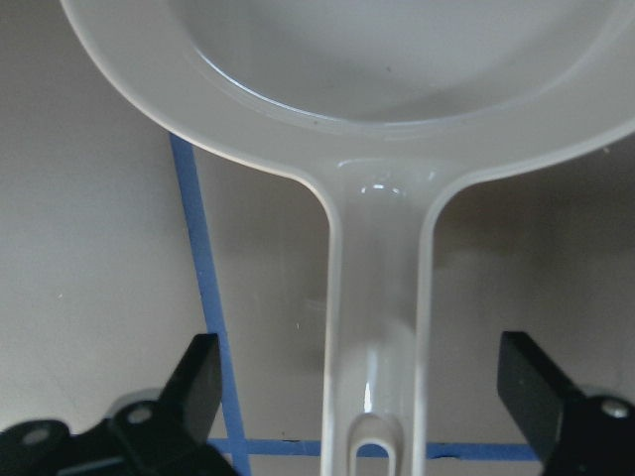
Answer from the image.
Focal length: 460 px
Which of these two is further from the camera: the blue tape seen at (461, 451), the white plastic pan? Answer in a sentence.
The blue tape, it's more distant.
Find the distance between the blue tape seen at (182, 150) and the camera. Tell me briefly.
20.8 cm from the camera.
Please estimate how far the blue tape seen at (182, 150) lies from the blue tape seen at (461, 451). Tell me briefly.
Just about 20.0 cm.
